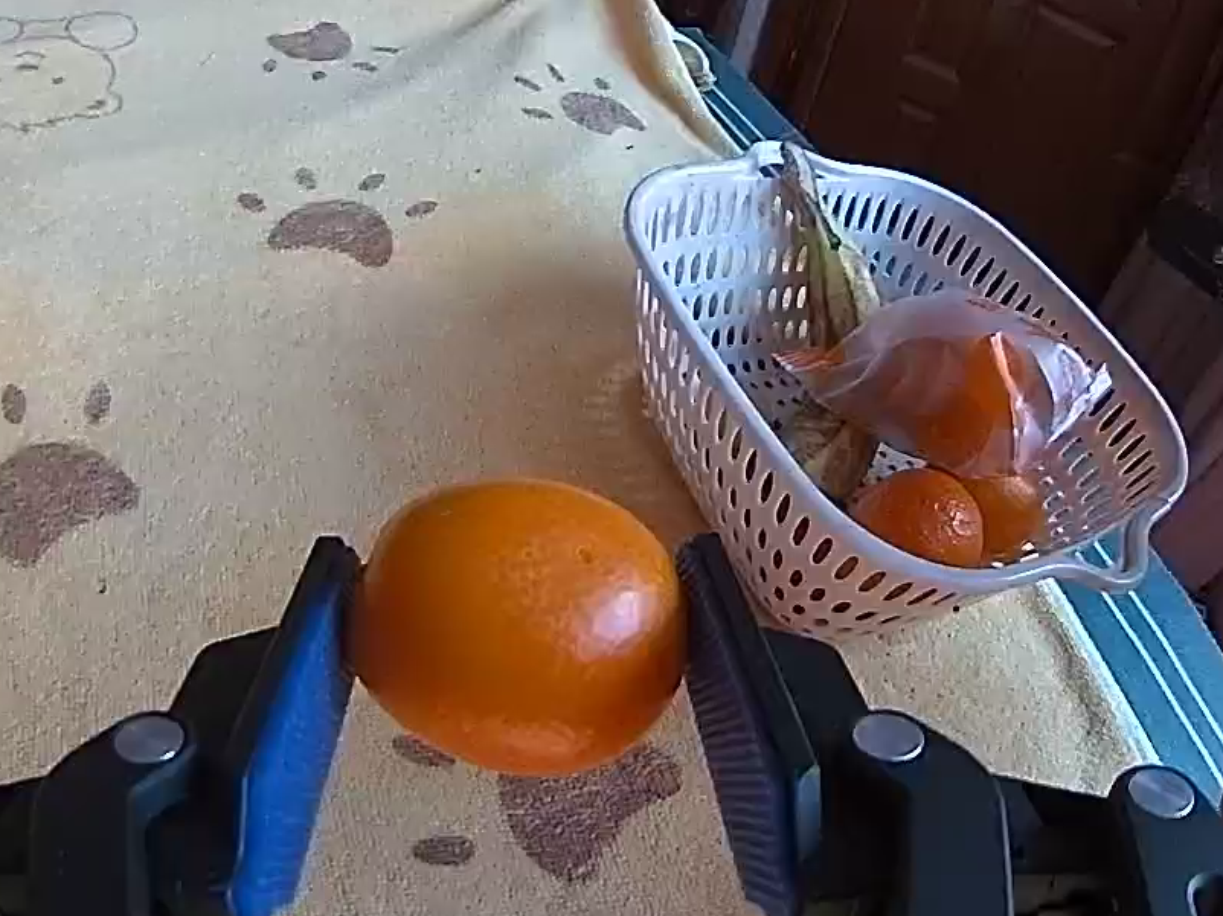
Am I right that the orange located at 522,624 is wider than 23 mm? yes
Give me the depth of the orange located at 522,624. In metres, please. 0.099 m
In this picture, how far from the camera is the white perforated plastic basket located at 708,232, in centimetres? 30.7 cm
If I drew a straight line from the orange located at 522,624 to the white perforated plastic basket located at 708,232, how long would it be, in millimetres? 226 mm
